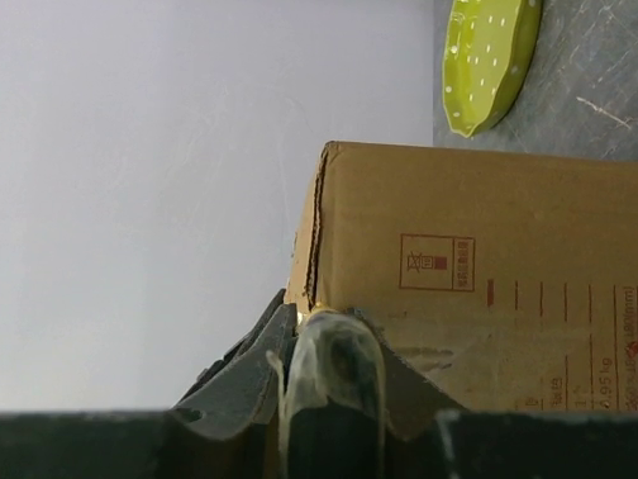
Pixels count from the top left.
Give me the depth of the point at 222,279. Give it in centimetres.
Maybe 72.6 centimetres.
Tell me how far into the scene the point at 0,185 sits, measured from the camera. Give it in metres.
Roughly 0.722 metres.
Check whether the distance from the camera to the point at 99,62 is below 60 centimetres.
No.
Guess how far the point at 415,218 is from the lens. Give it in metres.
Around 0.188 metres.
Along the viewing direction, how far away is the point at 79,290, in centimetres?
Roughly 70.9 centimetres.
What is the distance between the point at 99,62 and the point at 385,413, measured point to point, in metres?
Roughly 0.823 metres in a straight line.
